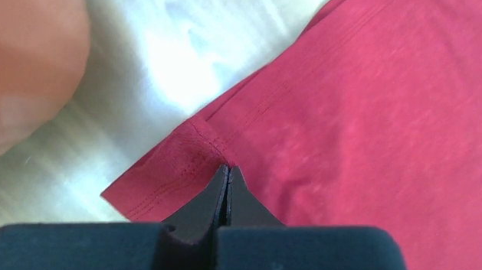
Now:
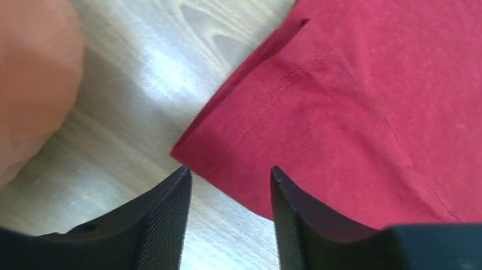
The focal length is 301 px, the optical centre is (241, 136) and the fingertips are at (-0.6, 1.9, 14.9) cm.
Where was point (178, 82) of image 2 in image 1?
[170, 97]
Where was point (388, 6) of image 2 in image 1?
[383, 64]
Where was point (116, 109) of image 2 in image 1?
[111, 109]
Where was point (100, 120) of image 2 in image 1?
[94, 116]
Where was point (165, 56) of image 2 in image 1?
[165, 73]
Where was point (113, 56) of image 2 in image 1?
[118, 63]
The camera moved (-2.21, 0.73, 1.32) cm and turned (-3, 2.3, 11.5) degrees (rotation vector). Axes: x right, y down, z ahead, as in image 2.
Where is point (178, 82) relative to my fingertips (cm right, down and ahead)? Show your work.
Match in image 1: (170, 97)
Lens distortion: small
Corrected for the turn = (170, 97) rotated by (3, -2.3, -11.5) degrees = (149, 97)
Shift in x = 149 − 178 = -29 px
Pixels from centre = 149 − 241 = -92 px
Depth = (focal length × move right − pixels from centre × move ahead) / shift = (301 × (-2.21) − (-92) × 1.32) / (-29) = (-665.21 − (-121.44)) / (-29) = -543.77 / (-29) = 18.8 cm
Right of the camera = (x − centre x) × depth / focal length = (178 − 241) × 18.8 / 301 = -3.9 cm
Down from the camera = (y − centre y) × depth / focal length = (82 − 136) × 18.8 / 301 = -3.4 cm
Offset = (right, down, depth) − fingertips = (-3.9, -3.4, 18.8) − (-0.6, 1.9, 14.9) = (-3.3, -5.3, 3.9) cm
Would closing now pinch that exact spot? no
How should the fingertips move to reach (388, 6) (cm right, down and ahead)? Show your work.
Match in image 1: (383, 64)
Lens distortion: small
Corrected for the turn = (383, 64) rotated by (3, -2.3, -11.5) degrees = (352, 23)
Shift in x = 352 − 388 = -36 px
Pixels from centre = 352 − 241 = 111 px
Depth = (focal length × move right − pixels from centre × move ahead) / shift = (301 × (-2.21) − 111 × 1.32) / (-36) = (-665.21 − 146.52) / (-36) = -811.73 / (-36) = 22.5 cm
Right of the camera ≈ 11.2 cm
Down from the camera ≈ -9.9 cm
Offset = (right, down, depth) − fingertips = (11.2, -9.9, 22.5) − (-0.6, 1.9, 14.9) = (11.8, -11.8, 7.6) cm
Would closing now pinch that exact spot? no
